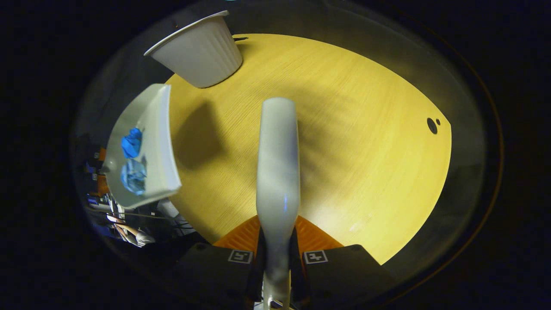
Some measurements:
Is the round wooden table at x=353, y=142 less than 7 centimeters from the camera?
no
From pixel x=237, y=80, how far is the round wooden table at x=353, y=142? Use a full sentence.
The vector from pixel x=237, y=80 to the round wooden table at x=353, y=142 has a length of 21.3 centimeters.
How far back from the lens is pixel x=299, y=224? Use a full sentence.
Relative to the camera, pixel x=299, y=224 sits at a depth of 11.1 centimeters.
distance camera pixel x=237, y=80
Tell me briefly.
The range from the camera to pixel x=237, y=80 is 19.4 centimeters.
